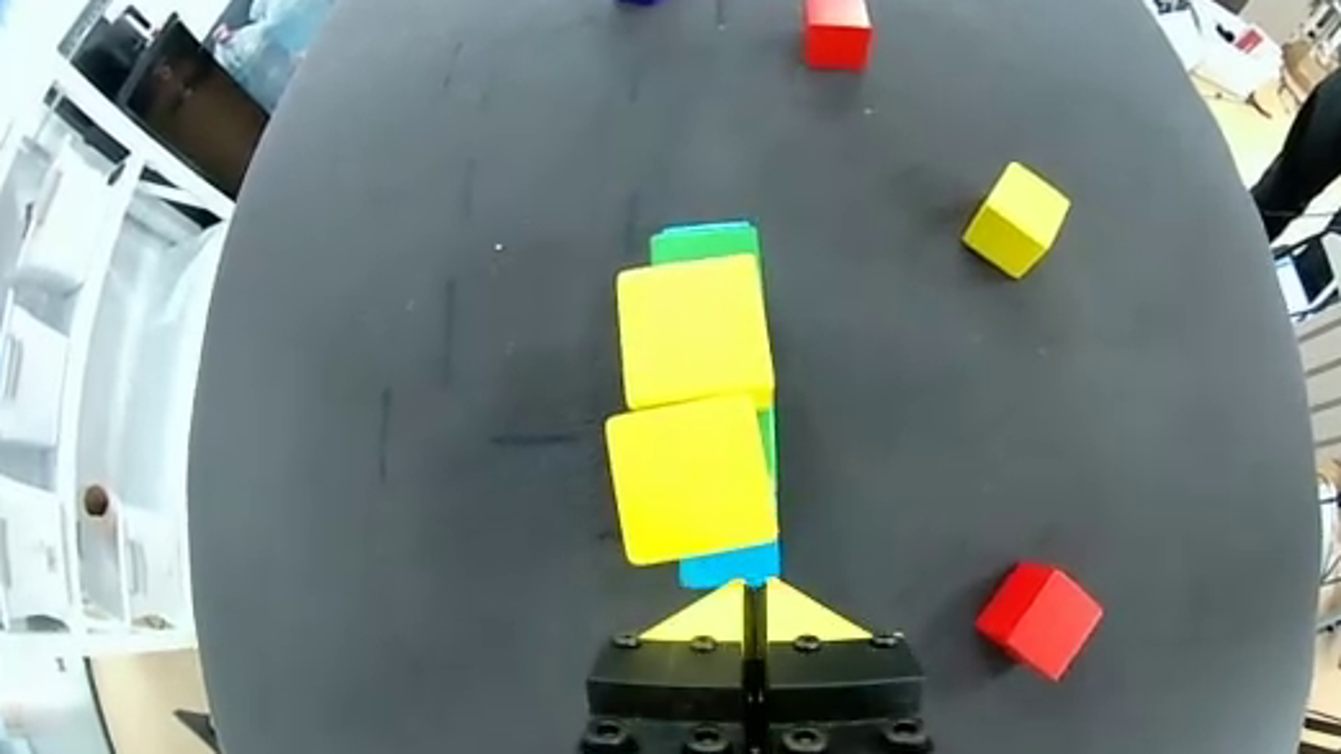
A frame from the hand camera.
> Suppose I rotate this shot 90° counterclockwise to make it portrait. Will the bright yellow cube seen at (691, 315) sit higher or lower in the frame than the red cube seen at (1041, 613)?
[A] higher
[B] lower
B
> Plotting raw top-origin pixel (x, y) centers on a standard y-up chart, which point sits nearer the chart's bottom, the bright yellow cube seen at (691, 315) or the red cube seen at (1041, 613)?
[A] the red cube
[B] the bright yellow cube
B
